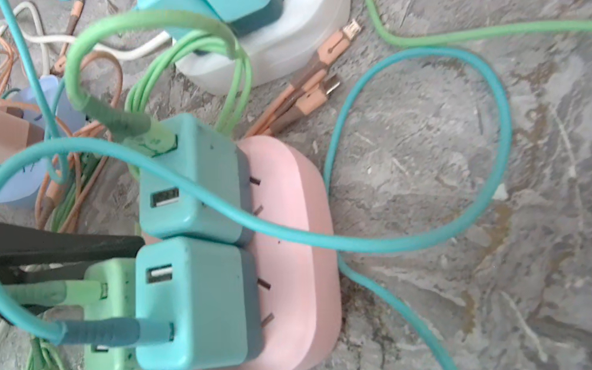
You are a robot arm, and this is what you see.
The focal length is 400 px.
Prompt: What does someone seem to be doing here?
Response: Someone seems to be plugging in or sorting out chargers and their cables.

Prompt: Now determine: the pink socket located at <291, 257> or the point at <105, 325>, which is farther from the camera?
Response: The pink socket located at <291, 257>

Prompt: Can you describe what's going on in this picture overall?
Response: Pastel chargers and cords are crowded together on a grey, marble-patterned surface. Teal and green blocks sit by a pale pink piece with slots, with cords plugged into some of them. More cables in green, white and peachy brown are tangled toward the upper left.

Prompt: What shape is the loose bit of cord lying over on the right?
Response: A big rounded loop

